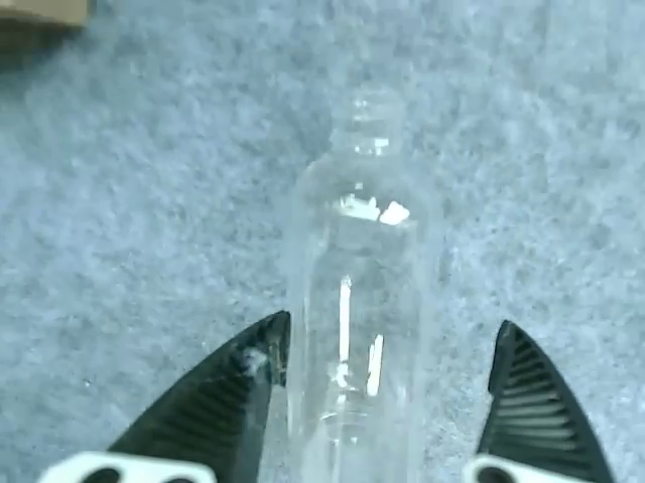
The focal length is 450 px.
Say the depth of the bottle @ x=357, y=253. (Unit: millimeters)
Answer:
approximately 145 mm
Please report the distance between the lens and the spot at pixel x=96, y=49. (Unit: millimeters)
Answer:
approximately 123 mm
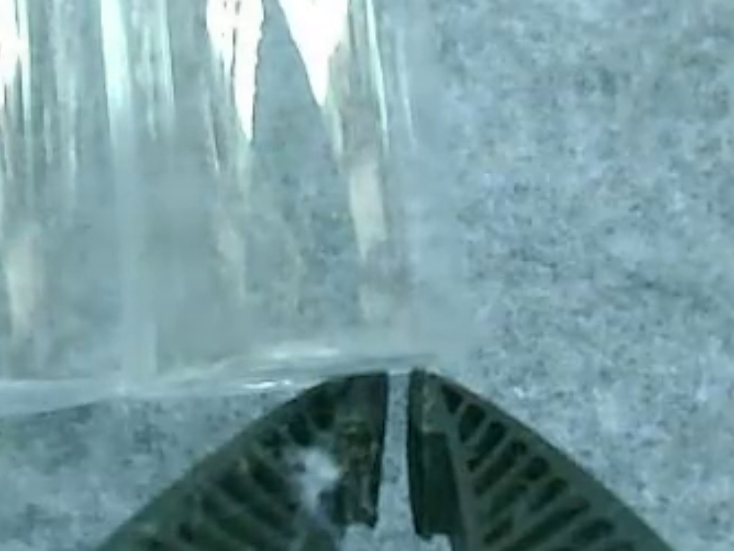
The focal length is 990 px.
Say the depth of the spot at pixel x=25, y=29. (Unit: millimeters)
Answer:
approximately 149 mm
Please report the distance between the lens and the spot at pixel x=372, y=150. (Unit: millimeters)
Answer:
approximately 144 mm
